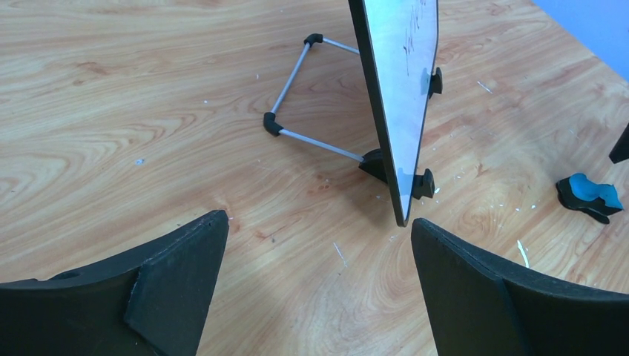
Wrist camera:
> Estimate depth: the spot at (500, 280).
76 mm from the camera.
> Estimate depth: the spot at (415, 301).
258 mm from the camera.
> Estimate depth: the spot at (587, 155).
439 mm from the camera.
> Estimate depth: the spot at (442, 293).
109 mm from the camera.
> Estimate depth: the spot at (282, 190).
274 mm from the camera.
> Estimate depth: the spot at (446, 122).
384 mm from the camera.
